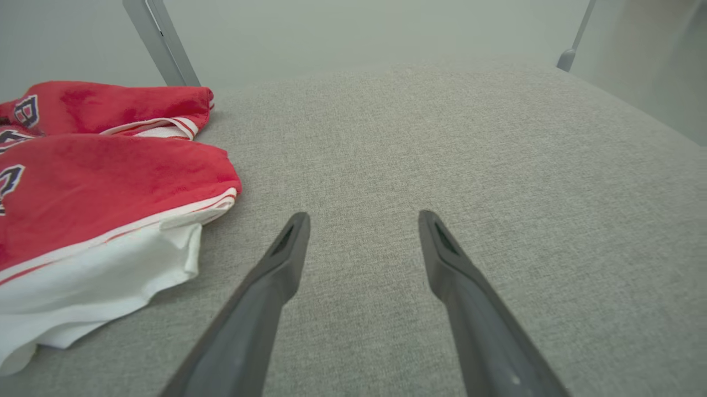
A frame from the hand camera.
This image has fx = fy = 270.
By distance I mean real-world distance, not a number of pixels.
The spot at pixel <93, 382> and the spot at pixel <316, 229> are 13 centimetres apart.
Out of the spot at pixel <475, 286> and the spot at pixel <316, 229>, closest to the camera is the spot at pixel <475, 286>.
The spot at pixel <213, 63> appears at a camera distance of 60 centimetres.
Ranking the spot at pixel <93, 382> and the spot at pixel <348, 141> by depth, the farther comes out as the spot at pixel <348, 141>.
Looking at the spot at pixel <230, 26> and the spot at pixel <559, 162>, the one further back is the spot at pixel <230, 26>.
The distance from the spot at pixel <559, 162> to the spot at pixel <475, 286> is 18 centimetres.
